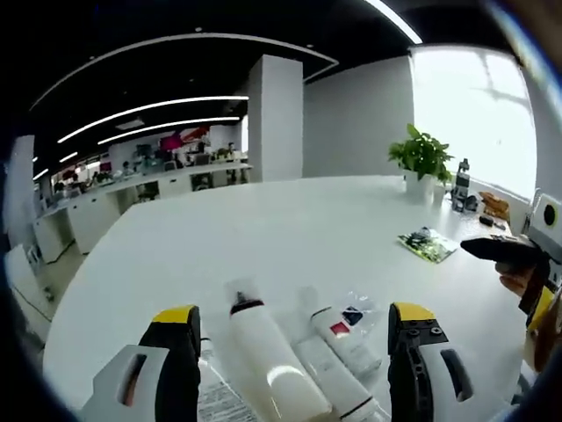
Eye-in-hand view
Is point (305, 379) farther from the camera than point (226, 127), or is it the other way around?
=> Point (226, 127).
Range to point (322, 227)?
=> 0.440 m.
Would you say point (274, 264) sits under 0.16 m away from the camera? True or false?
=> False.
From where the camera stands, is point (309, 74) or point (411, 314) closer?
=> Point (411, 314).
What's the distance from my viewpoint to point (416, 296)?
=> 0.210 m.
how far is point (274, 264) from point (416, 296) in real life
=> 0.233 m.
